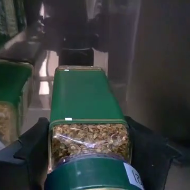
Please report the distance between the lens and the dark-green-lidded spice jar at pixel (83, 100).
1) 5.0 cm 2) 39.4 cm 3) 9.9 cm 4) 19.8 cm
3

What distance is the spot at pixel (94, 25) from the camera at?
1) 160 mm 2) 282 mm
1

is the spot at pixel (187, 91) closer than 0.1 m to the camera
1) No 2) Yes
1

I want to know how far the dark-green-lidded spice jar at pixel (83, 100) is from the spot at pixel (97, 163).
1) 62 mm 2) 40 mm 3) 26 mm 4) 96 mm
2

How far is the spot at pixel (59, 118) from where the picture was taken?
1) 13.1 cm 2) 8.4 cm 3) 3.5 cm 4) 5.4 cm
2

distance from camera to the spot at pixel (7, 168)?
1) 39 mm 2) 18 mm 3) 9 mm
1

